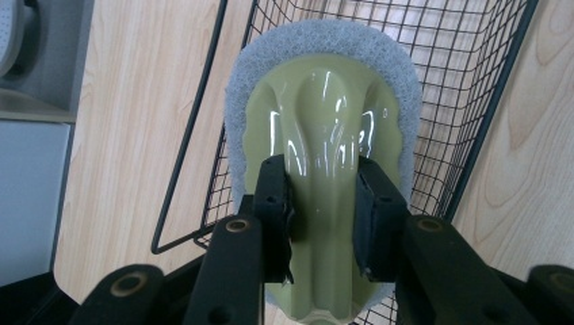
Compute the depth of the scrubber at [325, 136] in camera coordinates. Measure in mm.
Estimated at 90mm.
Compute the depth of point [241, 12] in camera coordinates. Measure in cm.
27.5cm from the camera.
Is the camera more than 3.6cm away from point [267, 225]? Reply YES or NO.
YES
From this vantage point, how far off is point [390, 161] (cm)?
Its depth is about 10.9cm.
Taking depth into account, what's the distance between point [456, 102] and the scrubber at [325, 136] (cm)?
I get 16.2cm.
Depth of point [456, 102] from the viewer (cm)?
Depth: 20.5cm.
